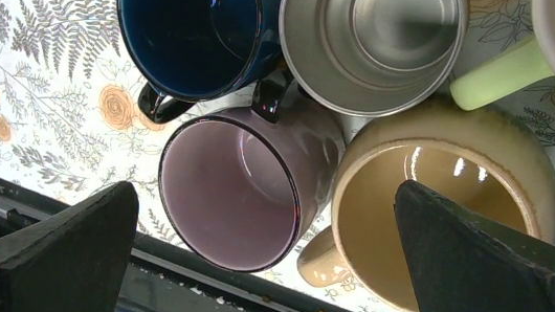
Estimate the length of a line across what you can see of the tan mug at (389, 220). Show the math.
True size: about 13.3 cm
Endpoints: (298, 270), (538, 140)
Size in pixels = sqrt((538 - 298)^2 + (270 - 140)^2) = 273 px
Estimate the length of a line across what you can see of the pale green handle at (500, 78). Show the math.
True size: about 1.4 cm
Endpoints: (490, 59), (508, 94)
Size in pixels = sqrt((508 - 490)^2 + (94 - 59)^2) = 39 px
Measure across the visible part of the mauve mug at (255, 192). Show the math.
True size: about 8.5 cm
Endpoints: (240, 108), (270, 266)
Size in pixels = sqrt((270 - 240)^2 + (266 - 108)^2) = 161 px
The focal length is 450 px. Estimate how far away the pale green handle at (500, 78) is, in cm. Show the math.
Depth = focal length * true size / size in pixels = 450 * 1.4 / 39 = 16.2 cm
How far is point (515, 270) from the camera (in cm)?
7.7
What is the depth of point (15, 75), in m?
0.438
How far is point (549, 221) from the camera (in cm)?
17.9
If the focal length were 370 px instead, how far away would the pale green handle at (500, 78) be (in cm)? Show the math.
Depth = focal length * true size / size in pixels = 370 * 1.4 / 39 = 13.3 cm
